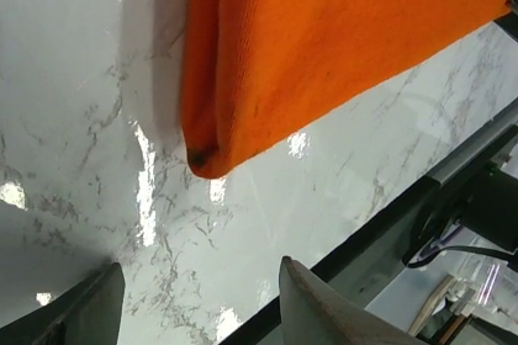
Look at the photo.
* **the orange cloth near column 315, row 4 lateral position vs fingertips (mm; positive means right):** 30
* **tool tip to the orange cloth along axis (mm):** 35
